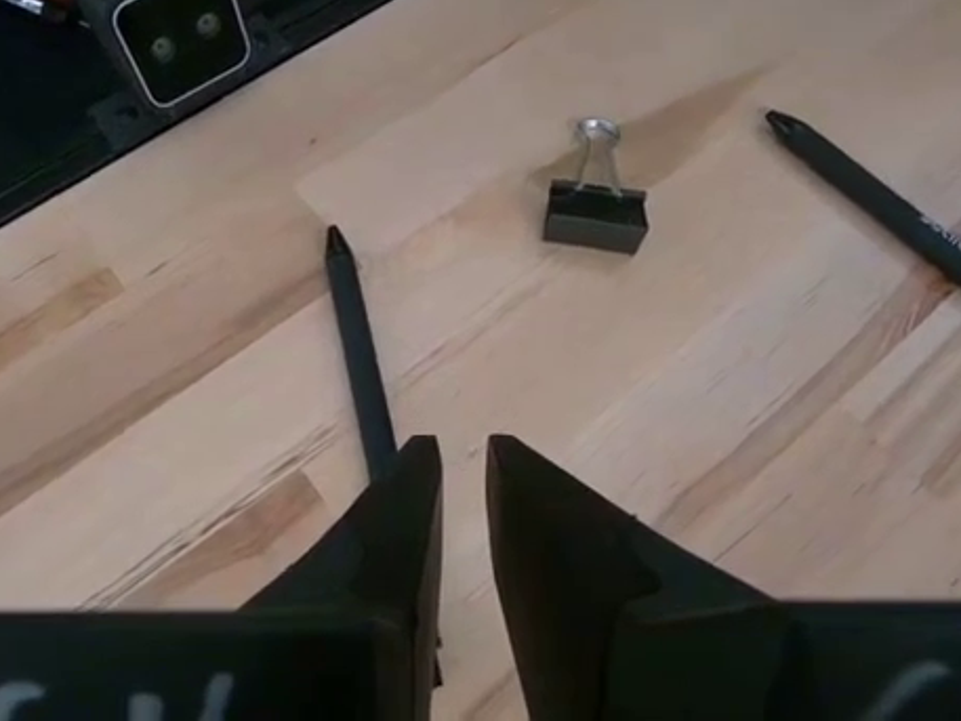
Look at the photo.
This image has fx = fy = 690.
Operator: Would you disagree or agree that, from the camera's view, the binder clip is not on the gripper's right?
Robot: disagree
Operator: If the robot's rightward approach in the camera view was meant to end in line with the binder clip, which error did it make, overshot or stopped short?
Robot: stopped short
